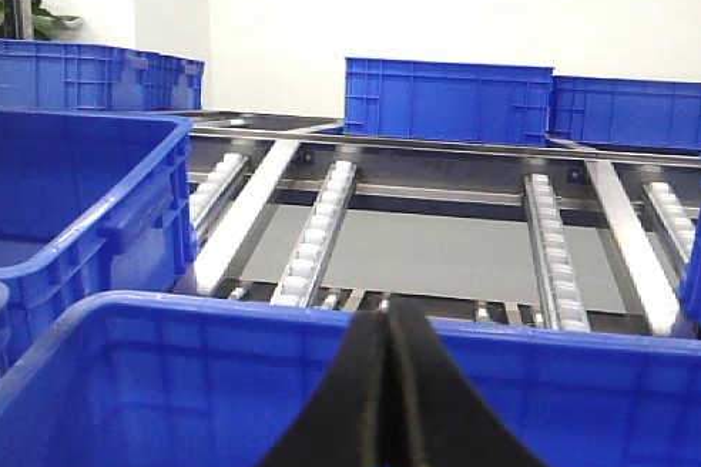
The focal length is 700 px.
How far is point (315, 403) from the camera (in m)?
0.09
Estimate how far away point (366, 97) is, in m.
1.50
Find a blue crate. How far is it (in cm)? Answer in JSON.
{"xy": [433, 100], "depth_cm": 149.2}
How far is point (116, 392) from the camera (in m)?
0.47
